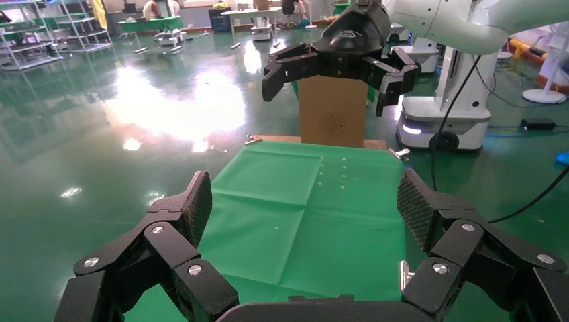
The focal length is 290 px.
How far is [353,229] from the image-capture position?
0.78 m

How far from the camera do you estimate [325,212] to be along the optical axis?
83.3cm

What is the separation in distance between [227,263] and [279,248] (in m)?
0.13

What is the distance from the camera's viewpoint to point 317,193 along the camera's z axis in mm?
904

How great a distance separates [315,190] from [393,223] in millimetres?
245

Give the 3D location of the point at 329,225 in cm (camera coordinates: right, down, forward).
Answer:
(11.9, 16.5, 79.6)

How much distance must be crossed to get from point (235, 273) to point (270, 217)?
19.7 centimetres

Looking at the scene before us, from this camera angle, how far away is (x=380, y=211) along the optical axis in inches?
33.32

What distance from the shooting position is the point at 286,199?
87.4 cm

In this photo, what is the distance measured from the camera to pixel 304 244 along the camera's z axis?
73.6 cm

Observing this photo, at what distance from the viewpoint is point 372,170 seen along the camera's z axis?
1.02 meters

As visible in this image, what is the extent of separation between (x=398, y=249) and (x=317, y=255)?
20.6cm

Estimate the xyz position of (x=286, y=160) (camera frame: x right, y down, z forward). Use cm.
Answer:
(0.3, -1.4, 105.3)

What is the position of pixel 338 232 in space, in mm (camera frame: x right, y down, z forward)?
(141, 180, 772)

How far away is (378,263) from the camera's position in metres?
0.69

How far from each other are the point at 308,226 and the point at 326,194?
0.15 metres

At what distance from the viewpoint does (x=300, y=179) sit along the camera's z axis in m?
0.96

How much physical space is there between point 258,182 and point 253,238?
23.8cm
